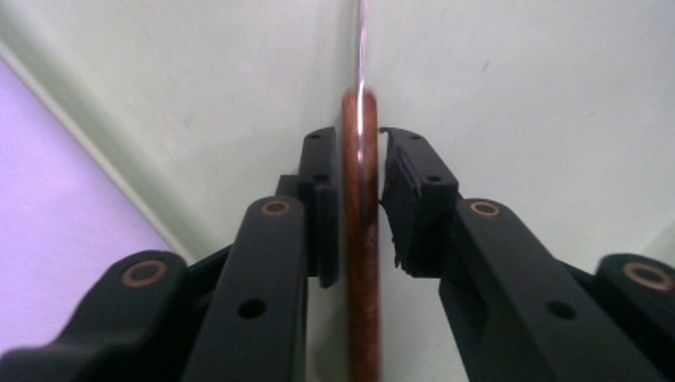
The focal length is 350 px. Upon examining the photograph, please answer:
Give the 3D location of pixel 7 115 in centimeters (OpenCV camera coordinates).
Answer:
(-9.4, -2.2, 9.8)

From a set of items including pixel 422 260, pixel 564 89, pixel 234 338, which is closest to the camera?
pixel 234 338

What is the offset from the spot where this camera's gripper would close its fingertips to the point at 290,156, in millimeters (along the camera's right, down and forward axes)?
(-20, -7, 5)

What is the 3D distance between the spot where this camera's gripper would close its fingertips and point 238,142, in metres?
0.038

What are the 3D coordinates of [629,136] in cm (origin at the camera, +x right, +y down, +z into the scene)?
(12.0, -2.3, 14.0)

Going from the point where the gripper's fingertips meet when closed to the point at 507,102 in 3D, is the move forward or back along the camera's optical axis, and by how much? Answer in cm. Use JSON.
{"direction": "forward", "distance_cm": 2.0}

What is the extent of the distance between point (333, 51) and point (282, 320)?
0.094 metres

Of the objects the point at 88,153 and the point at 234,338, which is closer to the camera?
the point at 234,338

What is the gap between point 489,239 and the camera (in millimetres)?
62

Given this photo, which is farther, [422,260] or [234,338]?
[422,260]

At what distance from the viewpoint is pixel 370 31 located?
11.6cm

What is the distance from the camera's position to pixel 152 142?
0.339 ft

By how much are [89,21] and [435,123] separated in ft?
0.366

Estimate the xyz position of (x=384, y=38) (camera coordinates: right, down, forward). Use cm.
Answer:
(1.6, -5.2, 11.7)

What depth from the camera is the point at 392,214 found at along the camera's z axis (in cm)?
8.9

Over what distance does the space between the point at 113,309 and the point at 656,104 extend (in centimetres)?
19.6

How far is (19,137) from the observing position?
0.099 meters

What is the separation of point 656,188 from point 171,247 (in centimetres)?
19.1

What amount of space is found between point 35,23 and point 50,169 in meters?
0.041

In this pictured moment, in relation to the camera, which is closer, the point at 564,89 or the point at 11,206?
the point at 11,206

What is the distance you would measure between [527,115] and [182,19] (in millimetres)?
124

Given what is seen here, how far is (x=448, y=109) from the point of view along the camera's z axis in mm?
123

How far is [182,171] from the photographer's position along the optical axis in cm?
10.5

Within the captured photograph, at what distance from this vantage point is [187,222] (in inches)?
4.12

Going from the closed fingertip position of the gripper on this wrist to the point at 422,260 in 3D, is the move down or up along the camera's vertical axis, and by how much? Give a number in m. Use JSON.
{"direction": "down", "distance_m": 0.020}

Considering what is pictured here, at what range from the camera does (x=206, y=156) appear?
0.107 m

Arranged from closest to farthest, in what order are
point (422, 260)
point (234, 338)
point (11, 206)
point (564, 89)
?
point (234, 338) → point (422, 260) → point (11, 206) → point (564, 89)
